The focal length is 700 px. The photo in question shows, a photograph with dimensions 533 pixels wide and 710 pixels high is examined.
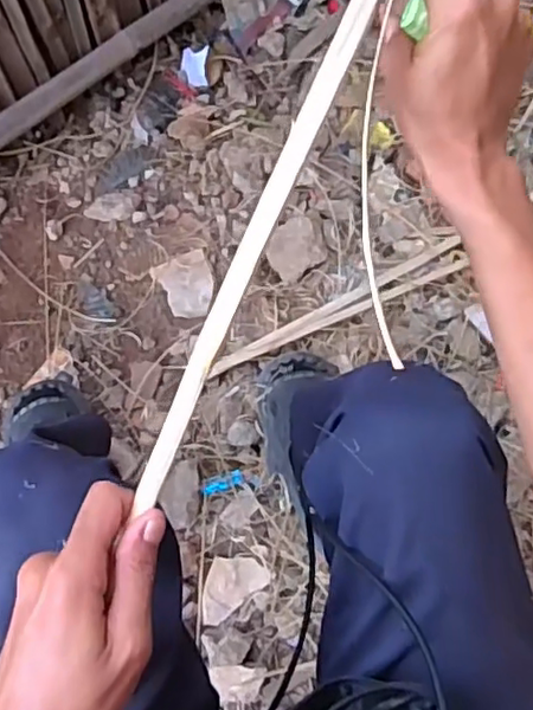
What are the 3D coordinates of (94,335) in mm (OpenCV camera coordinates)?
(-283, -33, 1136)

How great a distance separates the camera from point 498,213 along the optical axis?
419mm

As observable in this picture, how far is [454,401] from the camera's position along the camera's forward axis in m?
0.486

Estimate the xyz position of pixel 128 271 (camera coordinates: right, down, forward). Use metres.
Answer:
(-0.233, -0.141, 1.168)

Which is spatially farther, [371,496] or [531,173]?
[531,173]

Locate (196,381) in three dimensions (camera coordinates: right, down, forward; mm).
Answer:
(-38, 14, 371)

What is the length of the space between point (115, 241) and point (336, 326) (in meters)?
0.405

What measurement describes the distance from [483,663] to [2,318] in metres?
0.916

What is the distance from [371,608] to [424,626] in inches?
1.94

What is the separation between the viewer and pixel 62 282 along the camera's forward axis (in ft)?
3.844

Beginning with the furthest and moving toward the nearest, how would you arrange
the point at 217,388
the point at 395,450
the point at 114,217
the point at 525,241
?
the point at 114,217 > the point at 217,388 > the point at 395,450 > the point at 525,241

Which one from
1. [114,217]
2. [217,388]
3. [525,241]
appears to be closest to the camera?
[525,241]

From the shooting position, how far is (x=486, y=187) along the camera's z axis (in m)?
0.419

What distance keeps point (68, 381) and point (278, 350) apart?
33.7cm

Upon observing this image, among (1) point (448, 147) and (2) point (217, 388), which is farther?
(2) point (217, 388)

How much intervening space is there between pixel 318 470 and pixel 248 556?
499 mm

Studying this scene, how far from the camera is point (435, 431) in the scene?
476 mm

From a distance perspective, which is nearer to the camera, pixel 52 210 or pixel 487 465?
pixel 487 465

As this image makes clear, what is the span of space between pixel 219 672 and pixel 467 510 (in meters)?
0.596

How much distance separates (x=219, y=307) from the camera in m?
0.372

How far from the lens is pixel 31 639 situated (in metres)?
0.336

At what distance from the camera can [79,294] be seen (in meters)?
1.159

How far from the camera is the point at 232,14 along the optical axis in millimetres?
1296
